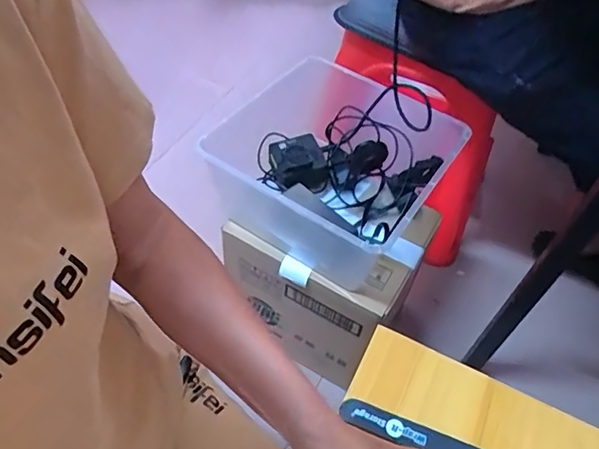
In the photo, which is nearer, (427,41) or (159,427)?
(159,427)

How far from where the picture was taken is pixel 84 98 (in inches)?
10.35

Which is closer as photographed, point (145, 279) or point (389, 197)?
point (145, 279)

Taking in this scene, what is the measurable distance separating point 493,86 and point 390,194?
0.233m

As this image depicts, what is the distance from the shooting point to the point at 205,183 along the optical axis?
2.574ft

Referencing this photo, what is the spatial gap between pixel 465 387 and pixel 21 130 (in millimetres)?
367

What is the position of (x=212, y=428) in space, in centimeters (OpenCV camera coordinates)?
(-8.0, 18.8, 47.1)

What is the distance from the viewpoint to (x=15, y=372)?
0.229 meters

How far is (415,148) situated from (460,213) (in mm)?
359

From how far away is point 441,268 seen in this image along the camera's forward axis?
1.146 metres

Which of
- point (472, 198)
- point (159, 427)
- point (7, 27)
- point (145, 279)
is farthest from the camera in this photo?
point (472, 198)

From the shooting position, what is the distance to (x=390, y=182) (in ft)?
2.815

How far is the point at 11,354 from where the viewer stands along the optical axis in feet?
0.737

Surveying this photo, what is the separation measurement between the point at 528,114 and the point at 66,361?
747 mm

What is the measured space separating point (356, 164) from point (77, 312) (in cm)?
64.8

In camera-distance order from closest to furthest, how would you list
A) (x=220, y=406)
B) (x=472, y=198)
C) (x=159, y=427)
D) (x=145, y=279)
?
(x=145, y=279)
(x=159, y=427)
(x=220, y=406)
(x=472, y=198)

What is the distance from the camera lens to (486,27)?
746 mm

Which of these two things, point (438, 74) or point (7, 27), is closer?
point (7, 27)

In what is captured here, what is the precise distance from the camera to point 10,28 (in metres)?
0.208

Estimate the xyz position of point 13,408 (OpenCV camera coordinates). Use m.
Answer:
(-0.131, 0.084, 0.239)

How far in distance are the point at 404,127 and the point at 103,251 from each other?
0.599 metres

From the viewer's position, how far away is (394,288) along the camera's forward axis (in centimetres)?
72.6

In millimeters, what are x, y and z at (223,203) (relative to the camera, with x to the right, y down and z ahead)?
(-117, -33, 791)
